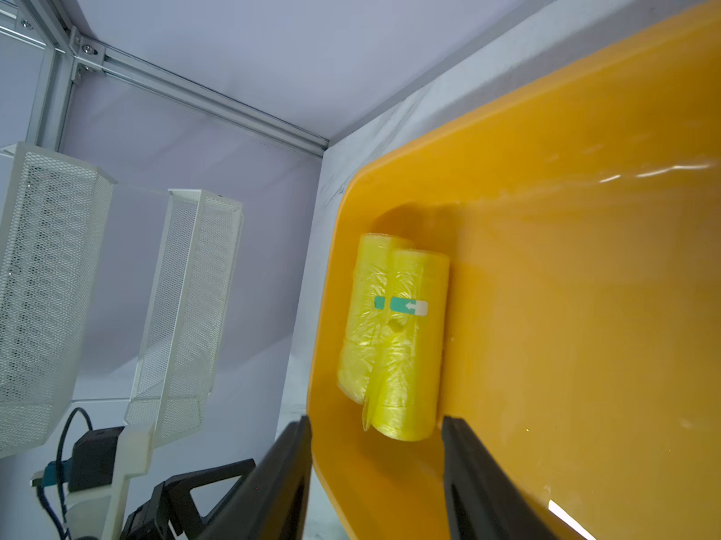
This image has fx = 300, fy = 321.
(1) From where this photo was taken, how far away is the spot at (472, 370)? No need to be exact.
Solution: 22 cm.
(2) nearer the camera? the spot at (523, 326) or the spot at (381, 300)
Solution: The spot at (523, 326).
(3) Estimate the distance that separates the spot at (472, 370) and the spot at (432, 396). No need to be exact.
Solution: 4 cm.
(4) Work out how far the spot at (380, 368) is from the camera's viewpoint. No need to be exact.
Solution: 23 cm.
(5) Please give distance of the spot at (381, 300) from the spot at (523, 326). No need to be exact.
Solution: 10 cm.
(6) When you look at this photo, can you tell me which of the two, the spot at (531, 292) or the spot at (432, 396), is positioned farther away from the camera that took it?
Solution: The spot at (432, 396).
(7) distance camera the spot at (384, 398)
No need to be exact.
Solution: 23 cm.
